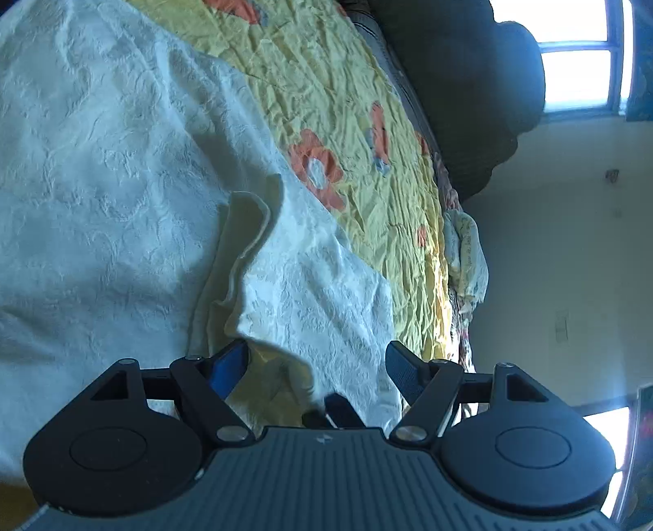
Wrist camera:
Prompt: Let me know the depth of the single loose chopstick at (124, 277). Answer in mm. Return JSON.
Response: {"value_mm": null}

